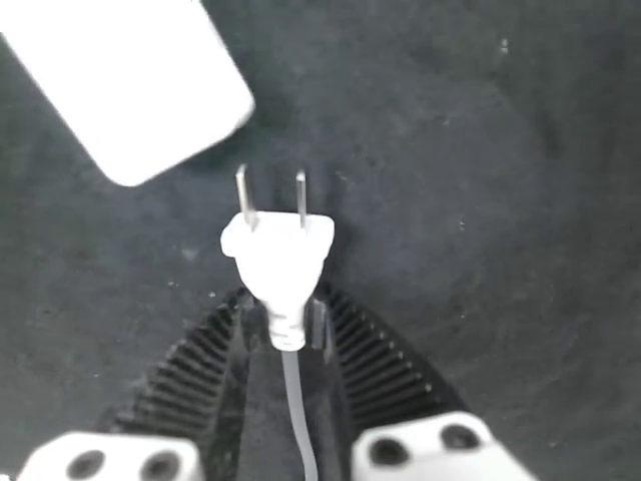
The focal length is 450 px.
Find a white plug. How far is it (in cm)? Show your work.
Position in the image: (278, 250)
Edges: (221, 244), (321, 268)
Size in the image = √((321 − 221)² + (268 − 244)²) = 103 px
Physical size ≈ 2.5 cm
Depth = focal length × physical size / size in the image = 450 × 2.5 / 103 = 10.9 cm
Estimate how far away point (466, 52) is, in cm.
9.5
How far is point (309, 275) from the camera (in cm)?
10.9
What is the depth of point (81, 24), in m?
0.075
